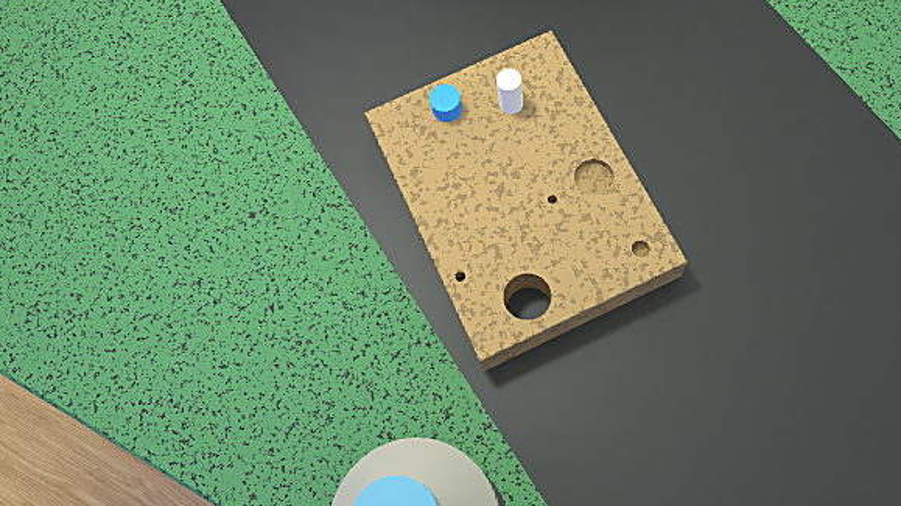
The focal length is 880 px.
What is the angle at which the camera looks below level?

70 deg

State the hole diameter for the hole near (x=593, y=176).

0.02 m

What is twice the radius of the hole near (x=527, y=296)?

0.02 m

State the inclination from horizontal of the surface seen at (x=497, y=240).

0 deg

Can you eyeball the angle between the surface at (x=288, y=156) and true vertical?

90 deg

